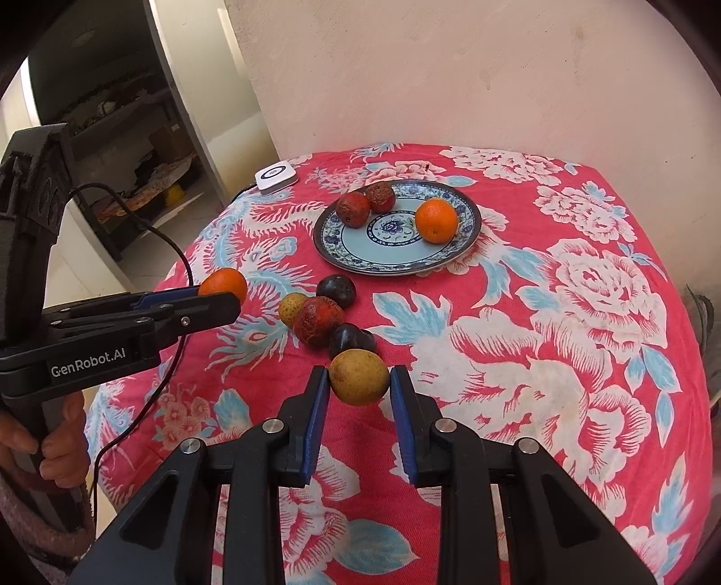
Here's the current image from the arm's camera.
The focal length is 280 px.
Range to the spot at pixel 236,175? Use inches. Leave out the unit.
53.4
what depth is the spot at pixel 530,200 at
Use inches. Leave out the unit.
9.6
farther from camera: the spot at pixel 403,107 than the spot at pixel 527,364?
Yes
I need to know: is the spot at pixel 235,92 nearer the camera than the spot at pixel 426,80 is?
No
